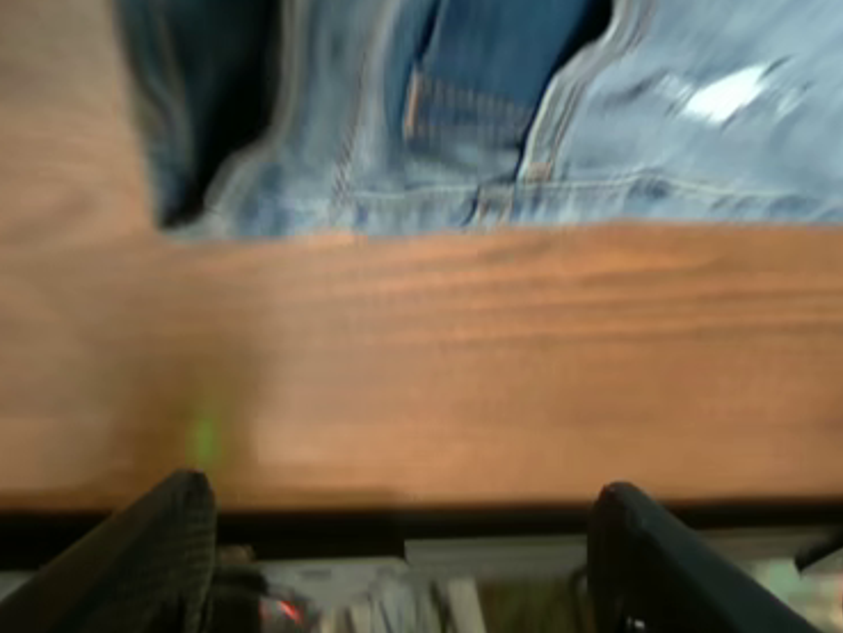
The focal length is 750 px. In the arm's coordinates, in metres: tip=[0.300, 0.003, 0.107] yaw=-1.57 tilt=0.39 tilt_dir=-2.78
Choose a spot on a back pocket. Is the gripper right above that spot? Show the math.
Back pocket: pixel (524, 3)
Where the gripper would land: (335, 25)
Gap right in the picture ≈ 0.041 m
Gap up in the picture ≈ 0.010 m
Picture right, in the arm's axes = (cos(yaw), sin(yaw)) = (cos(-1.57), sin(-1.57)) = (0.001, -1.000)
Picture up, in the arm's axes = (-sin(yaw), cos(yaw)) = (1.000, 0.001)
Move = gap right · picture right + gap up · picture up = 0.041 · (0.001, -1.000) + 0.010 · (1.000, 0.001) = (0.010, -0.041) m
Goal = tip + move = (0.300, 0.003) + (0.010, -0.041) = (0.310, -0.038) m
Length of the move = √(0.010² + (-0.041)²) = 0.042 m
Lined up (within 0.02 m)? 0.042 ≥ 0.02, so no
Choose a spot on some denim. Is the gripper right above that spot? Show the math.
Denim: pixel (474, 28)
Where the gripper would land: (335, 25)
Gap right in the picture ≈ 0.030 m
Gap up in the picture ≈ 0.005 m
Picture right, in the arm's axes = (cos(yaw), sin(yaw)) = (cos(-1.57), sin(-1.57)) = (0.001, -1.000)
Picture up, in the arm's axes = (-sin(yaw), cos(yaw)) = (1.000, 0.001)
Move = gap right · picture right + gap up · picture up = 0.030 · (0.001, -1.000) + 0.005 · (1.000, 0.001) = (0.005, -0.030) m
Goal = tip + move = (0.300, 0.003) + (0.005, -0.030) = (0.305, -0.027) m
Length of the move = √(0.005² + (-0.030)²) = 0.030 m
Lined up (within 0.02 m)? 0.030 ≥ 0.02, so no
